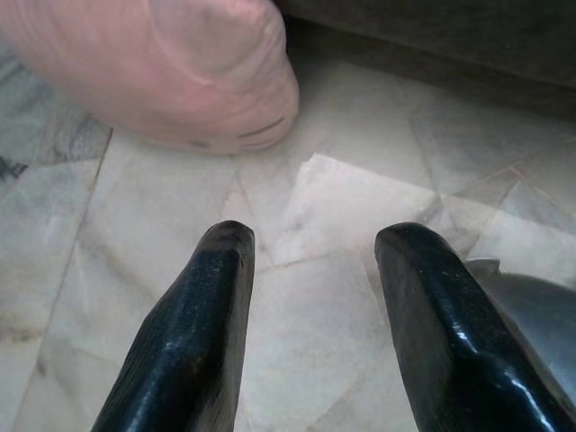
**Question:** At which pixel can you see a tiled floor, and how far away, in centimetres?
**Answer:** (306,207), 66.2 centimeters

